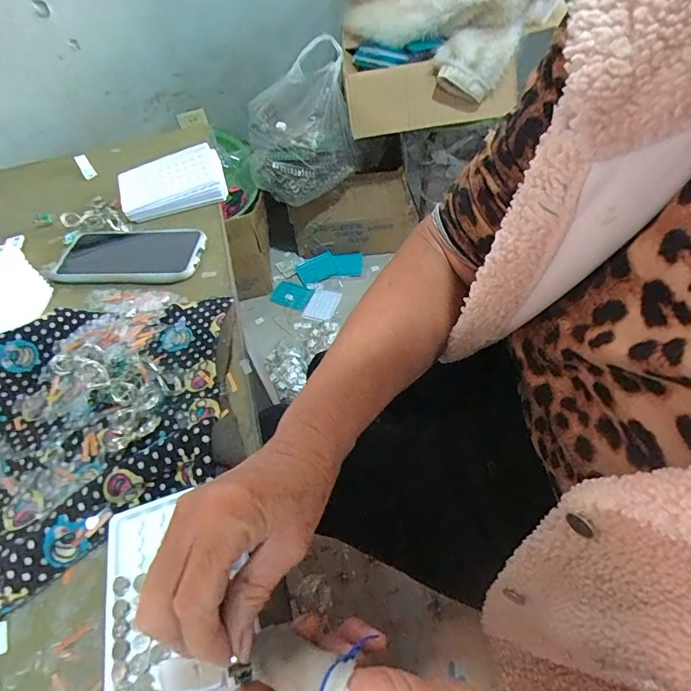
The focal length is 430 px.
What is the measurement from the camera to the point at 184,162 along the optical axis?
60.0 cm

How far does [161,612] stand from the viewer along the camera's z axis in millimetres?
199

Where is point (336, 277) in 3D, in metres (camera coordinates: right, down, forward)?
(-0.031, -0.230, 1.473)

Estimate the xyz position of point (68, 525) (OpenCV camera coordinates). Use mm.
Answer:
(-199, 129, 312)

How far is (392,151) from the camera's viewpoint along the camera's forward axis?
131.0 centimetres

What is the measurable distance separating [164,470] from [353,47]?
1250 mm

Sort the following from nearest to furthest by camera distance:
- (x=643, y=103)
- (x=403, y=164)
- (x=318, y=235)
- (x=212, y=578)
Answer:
(x=643, y=103), (x=212, y=578), (x=403, y=164), (x=318, y=235)

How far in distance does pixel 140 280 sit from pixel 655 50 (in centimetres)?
47.7

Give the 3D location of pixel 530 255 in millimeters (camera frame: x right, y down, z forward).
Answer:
(100, -49, 233)

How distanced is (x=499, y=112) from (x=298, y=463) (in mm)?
1134

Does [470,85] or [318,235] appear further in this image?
[318,235]

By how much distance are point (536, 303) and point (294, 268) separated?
52.43 inches

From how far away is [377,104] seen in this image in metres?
1.095

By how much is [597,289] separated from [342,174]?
45.24 inches

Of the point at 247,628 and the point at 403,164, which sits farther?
the point at 403,164

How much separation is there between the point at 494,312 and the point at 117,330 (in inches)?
14.31

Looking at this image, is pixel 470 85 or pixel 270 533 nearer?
pixel 270 533

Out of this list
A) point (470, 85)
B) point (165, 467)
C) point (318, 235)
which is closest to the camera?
point (165, 467)

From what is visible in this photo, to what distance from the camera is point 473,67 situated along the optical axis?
3.179ft

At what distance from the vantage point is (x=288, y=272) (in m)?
1.543

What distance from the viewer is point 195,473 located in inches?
12.58

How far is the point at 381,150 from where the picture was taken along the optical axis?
4.249 ft

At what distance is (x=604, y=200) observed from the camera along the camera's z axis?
19.5 cm
